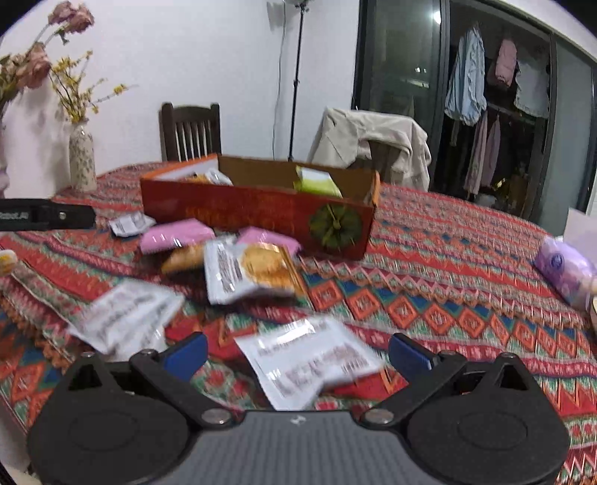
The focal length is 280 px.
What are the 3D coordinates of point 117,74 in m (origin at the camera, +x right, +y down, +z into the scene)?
(-0.596, -0.639, 0.589)

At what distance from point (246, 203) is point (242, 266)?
0.369 ft

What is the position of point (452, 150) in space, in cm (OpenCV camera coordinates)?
(180.4, -140.7, 269.3)

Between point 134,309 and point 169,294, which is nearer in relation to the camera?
point 134,309

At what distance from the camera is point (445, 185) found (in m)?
2.994

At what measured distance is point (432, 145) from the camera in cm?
173.4

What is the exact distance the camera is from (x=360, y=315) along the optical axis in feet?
0.766

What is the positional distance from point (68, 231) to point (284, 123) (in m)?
1.729

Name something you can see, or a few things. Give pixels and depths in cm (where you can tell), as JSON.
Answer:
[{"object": "blurred white sachet", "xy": [310, 358], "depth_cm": 17.1}, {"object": "biscuit packet", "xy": [250, 271], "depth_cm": 22.9}, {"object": "purple tissue pack", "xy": [563, 272]}]

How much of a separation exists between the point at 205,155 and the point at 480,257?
1.213m

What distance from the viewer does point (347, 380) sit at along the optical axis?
167mm

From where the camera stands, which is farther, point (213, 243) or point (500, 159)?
point (500, 159)

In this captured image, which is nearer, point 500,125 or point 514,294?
point 514,294

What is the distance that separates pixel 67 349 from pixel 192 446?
20.0cm

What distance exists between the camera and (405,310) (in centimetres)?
24.1

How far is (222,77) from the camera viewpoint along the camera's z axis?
1.140 meters

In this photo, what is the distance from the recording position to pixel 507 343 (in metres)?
0.202

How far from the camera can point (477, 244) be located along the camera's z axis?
1.334 feet
